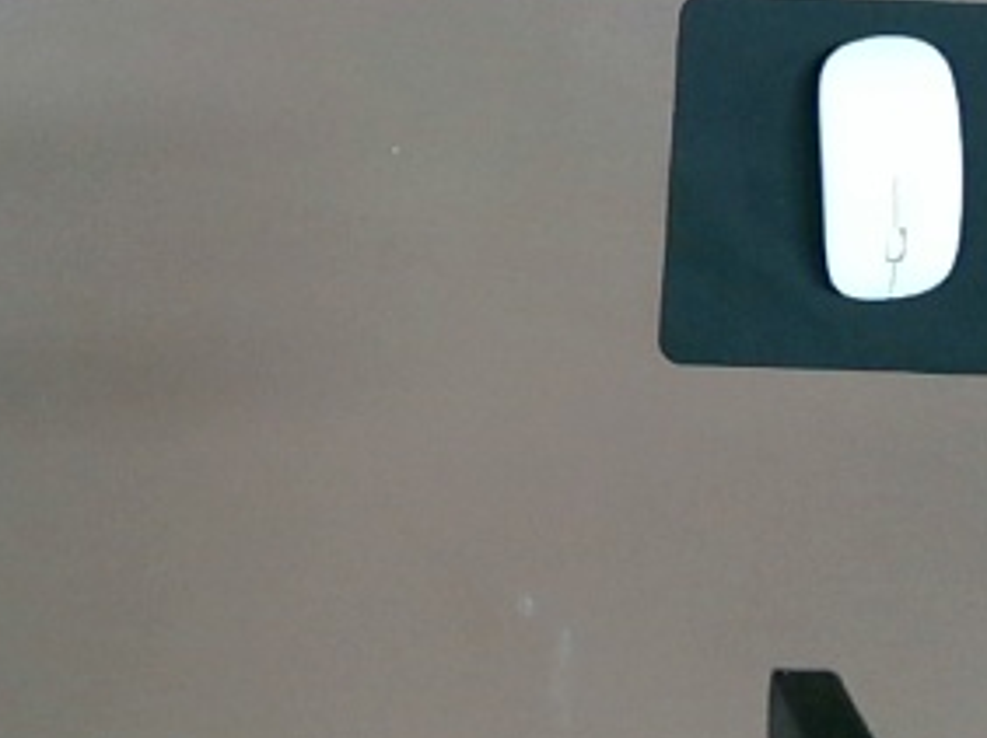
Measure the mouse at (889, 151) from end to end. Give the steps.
True size ≈ 11.2 cm
Endpoints: (889, 36), (889, 299)
Size in pixels = 299 - 36 = 263 px
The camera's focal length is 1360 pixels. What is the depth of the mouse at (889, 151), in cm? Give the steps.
Distance from the camera = focal length × true size / size in pixels = 1360 × 11.2 / 263 = 57.9 cm
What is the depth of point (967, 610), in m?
0.625
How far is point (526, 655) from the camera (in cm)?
63.0
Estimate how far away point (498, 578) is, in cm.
62.3
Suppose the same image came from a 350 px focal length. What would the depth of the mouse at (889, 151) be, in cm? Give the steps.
Distance from the camera = focal length × true size / size in pixels = 350 × 11.2 / 263 = 14.9 cm
